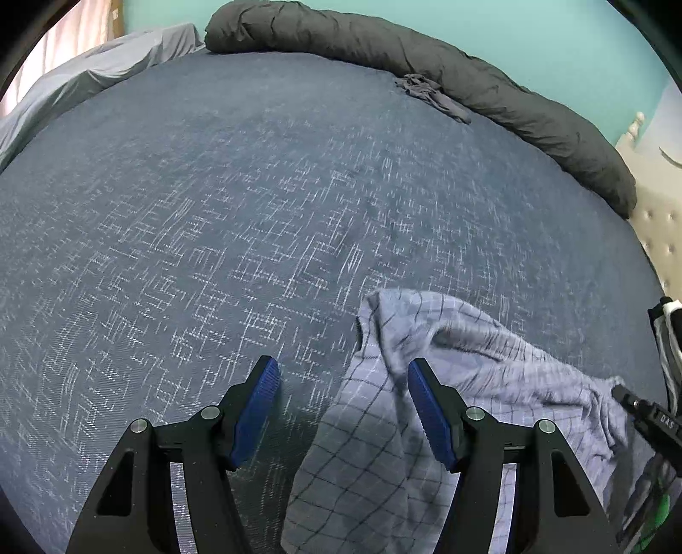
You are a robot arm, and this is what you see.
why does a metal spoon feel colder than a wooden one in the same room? Metal conducts heat away from your hand faster than wood does.
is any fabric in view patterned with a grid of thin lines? yes, the crumpled pale one
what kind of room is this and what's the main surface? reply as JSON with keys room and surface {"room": "bedroom", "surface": "bed with a dark blue-grey patterned cover"}
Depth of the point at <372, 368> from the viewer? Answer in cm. It's about 13.4 centimetres away.
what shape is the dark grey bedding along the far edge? It's a long, curved roll, like a thick tube.
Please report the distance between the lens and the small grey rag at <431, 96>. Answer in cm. Approximately 49.2 centimetres.
